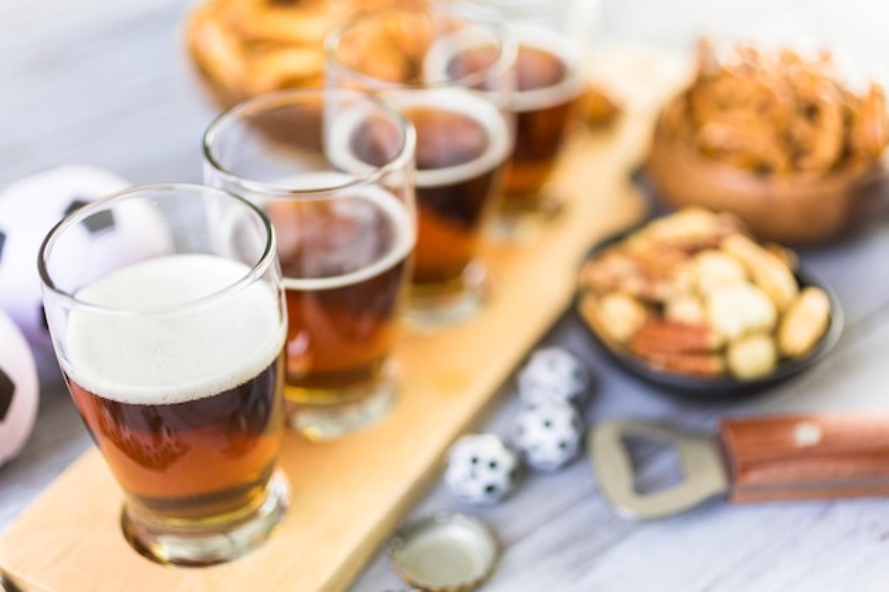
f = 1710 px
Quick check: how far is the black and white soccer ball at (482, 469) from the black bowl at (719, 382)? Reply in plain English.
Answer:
About 86 mm, straight-line.
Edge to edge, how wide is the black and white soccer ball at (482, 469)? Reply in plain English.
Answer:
My estimate is 23 mm.
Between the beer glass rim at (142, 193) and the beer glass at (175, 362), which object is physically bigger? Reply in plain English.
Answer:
That would be the beer glass.
